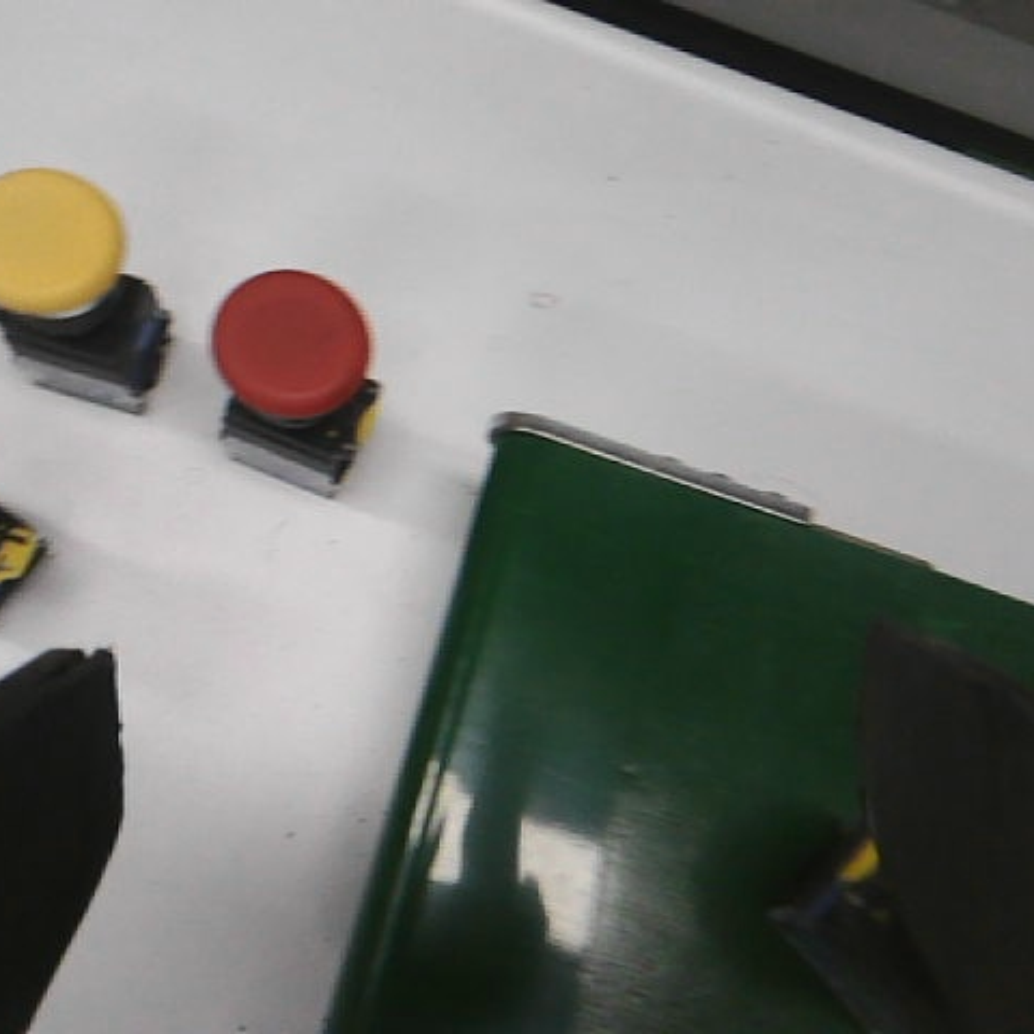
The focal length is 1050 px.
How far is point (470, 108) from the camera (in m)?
0.367
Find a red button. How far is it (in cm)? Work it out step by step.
Pixel: (294, 343)
Opposite edges: (214, 344), (369, 344)
Apparent size = 369 - 214 = 155 px
Actual size: about 3.6 cm
Depth = focal length * actual size / apparent size = 1050 * 3.6 / 155 = 24.4 cm
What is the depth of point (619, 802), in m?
0.237
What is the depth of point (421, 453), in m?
0.325
